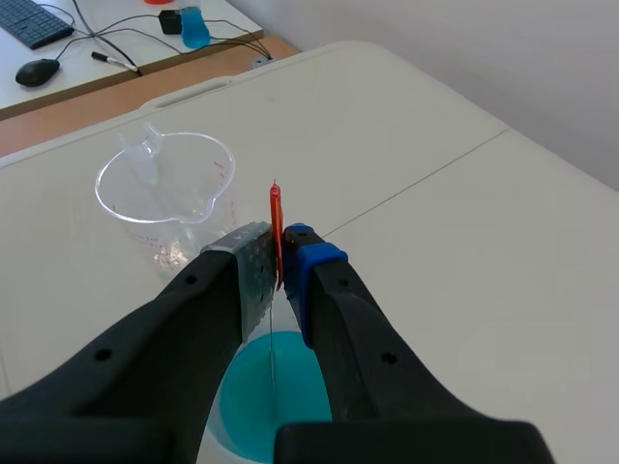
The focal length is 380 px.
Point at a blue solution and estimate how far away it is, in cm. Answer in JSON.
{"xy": [194, 33], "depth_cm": 93.5}
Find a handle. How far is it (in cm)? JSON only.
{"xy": [214, 84], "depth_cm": 49.4}
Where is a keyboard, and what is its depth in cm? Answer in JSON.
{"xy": [37, 28], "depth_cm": 95.2}
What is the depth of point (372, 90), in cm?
48.6
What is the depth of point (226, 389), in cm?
23.0
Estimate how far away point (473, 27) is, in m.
0.577
